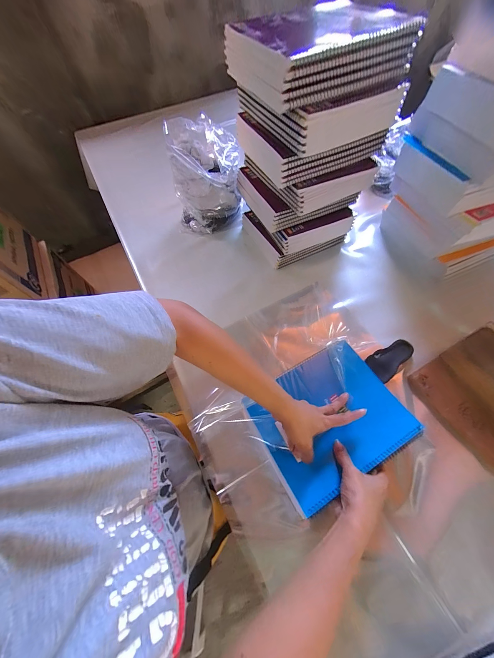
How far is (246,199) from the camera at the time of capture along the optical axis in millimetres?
631

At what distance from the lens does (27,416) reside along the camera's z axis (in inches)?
6.37

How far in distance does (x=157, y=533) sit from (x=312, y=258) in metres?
0.663

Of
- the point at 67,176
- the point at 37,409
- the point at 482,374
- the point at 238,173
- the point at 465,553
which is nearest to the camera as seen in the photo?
the point at 37,409

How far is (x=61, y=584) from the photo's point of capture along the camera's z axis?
0.145 metres

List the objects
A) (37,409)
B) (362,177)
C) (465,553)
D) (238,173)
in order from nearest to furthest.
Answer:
(37,409)
(465,553)
(362,177)
(238,173)

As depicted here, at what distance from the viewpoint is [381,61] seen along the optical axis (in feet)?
1.215

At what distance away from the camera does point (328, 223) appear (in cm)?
58.1

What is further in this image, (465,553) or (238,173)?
(238,173)

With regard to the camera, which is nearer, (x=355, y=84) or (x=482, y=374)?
(x=355, y=84)

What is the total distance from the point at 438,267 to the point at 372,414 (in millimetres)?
442

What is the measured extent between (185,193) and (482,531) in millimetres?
902

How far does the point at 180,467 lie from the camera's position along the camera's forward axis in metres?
0.397

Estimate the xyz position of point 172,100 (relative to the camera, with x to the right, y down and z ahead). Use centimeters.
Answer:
(-35.0, -106.7, 109.1)

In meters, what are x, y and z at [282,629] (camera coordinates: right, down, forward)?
(0.035, 0.296, 0.230)

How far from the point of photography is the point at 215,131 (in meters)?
0.585

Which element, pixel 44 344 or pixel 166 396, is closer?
pixel 44 344

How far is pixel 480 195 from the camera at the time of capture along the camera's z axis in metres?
0.468

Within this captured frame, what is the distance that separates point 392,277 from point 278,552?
671 mm

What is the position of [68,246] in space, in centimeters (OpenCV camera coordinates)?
(-107.1, -49.7, 140.3)

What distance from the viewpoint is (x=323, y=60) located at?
1.089ft

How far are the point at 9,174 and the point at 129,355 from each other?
145.8 cm

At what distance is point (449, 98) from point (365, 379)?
0.559 m
